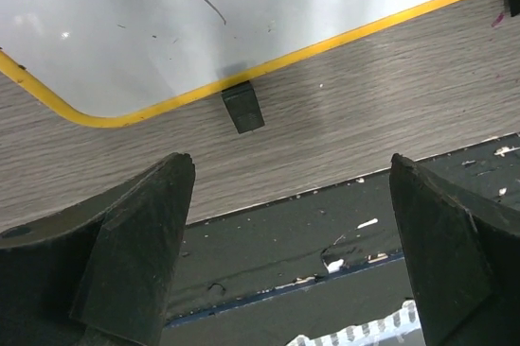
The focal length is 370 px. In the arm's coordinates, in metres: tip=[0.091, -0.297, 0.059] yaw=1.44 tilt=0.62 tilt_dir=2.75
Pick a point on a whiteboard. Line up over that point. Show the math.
Whiteboard: pixel (112, 37)
Spot straight below the gripper: (275, 131)
Offset right in the picture ≈ -0.060 m
Offset up in the picture ≈ 0.052 m
Picture right, in the arm's axes = (cos(yaw), sin(yaw)) = (cos(1.44), sin(1.44)) = (0.130, 0.991)
Picture up, in the arm's axes = (-sin(yaw), cos(yaw)) = (-0.991, 0.130)
Move = offset right × picture right + offset up × picture up = -0.060 × (0.130, 0.991) + 0.052 × (-0.991, 0.130) = (-0.059, -0.053) m
Target = tip + move = (0.091, -0.297) + (-0.059, -0.053) = (0.032, -0.350) m
Distance to move = √((-0.059)² + (-0.053)²) = 0.079 m
Lined up to begin with (within 0.02 m)? 0.079 ≥ 0.02, so no
